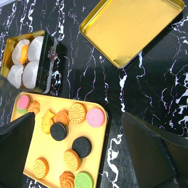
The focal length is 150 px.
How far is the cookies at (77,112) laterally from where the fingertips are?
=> 0.3 centimeters left.
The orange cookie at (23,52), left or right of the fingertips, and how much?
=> 17.5 centimeters left.
